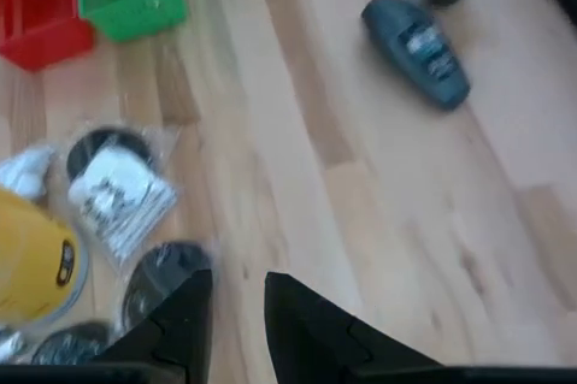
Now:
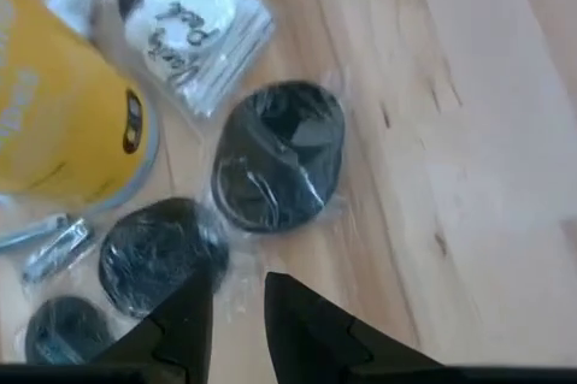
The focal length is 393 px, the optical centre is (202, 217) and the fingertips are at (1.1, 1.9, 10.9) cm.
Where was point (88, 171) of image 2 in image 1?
[27, 300]
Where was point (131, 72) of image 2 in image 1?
[71, 223]
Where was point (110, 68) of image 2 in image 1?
[52, 225]
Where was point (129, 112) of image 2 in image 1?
[63, 257]
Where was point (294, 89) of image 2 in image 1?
[184, 248]
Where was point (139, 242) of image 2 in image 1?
[63, 354]
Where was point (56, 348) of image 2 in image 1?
out of view
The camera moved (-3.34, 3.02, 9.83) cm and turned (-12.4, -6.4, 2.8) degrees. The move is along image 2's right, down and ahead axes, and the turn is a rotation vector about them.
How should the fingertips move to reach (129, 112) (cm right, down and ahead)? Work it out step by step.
Same point in image 1: (63, 257)
Lens distortion: small
Corrected for the turn = (63, 257) rotated by (12.4, 6.4, -2.8) degrees = (111, 177)
Disparity in y = 177 - 112 = 65 px
Pixels from centre = 177 - 217 = -40 px
Depth = (focal length * move down - pixels from centre * move ahead) / disparity = (393 * 3.02 - (-40) * 9.83) / 65 = (1186.86 - (-393.2)) / 65 = 1580.06 / 65 = 24.3 cm
Right of the camera = (x - centre x) * depth / focal length = (129 - 202) * 24.3 / 393 = -4.5 cm
Down from the camera = (y - centre y) * depth / focal length = (112 - 217) * 24.3 / 393 = -6.5 cm
Offset = (right, down, depth) - fingertips = (-4.5, -6.5, 24.3) - (1.1, 1.9, 10.9) = (-5.6, -8.4, 13.4) cm
Between the fingers? no
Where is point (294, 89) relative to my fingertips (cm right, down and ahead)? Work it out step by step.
Same point in image 1: (184, 248)
Lens distortion: small
Corrected for the turn = (184, 248) rotated by (12.4, 6.4, -2.8) degrees = (228, 162)
Disparity in y = 162 - 89 = 73 px
Pixels from centre = 162 - 217 = -55 px
Depth = (focal length * move down - pixels from centre * move ahead) / disparity = (393 * 3.02 - (-55) * 9.83) / 73 = (1186.86 - (-540.65)) / 73 = 1727.51 / 73 = 23.7 cm
Right of the camera = (x - centre x) * depth / focal length = (294 - 202) * 23.7 / 393 = 5.5 cm
Down from the camera = (y - centre y) * depth / focal length = (89 - 217) * 23.7 / 393 = -7.7 cm
Offset = (right, down, depth) - fingertips = (5.5, -7.7, 23.7) - (1.1, 1.9, 10.9) = (4.4, -9.6, 12.8) cm
Between the fingers? no
